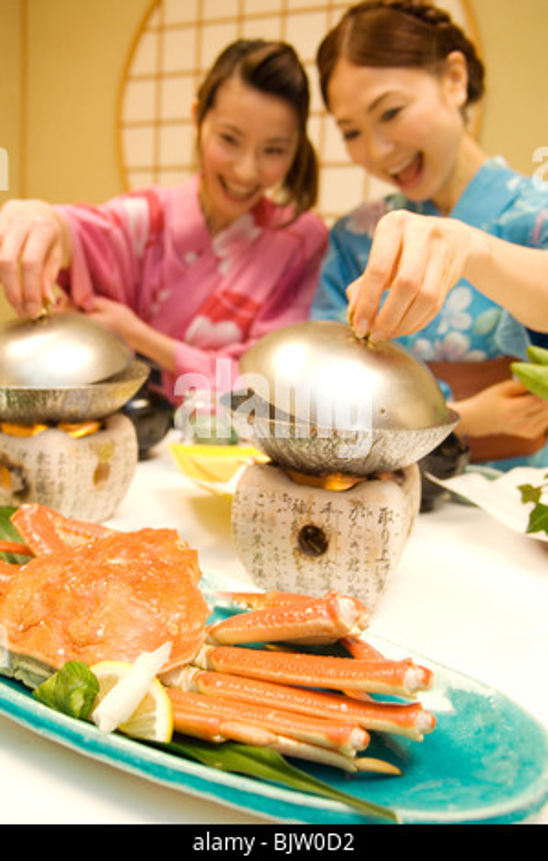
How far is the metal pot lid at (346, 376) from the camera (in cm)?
57.0
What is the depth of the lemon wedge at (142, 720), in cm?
36.6
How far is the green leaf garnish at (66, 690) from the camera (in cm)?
37.4
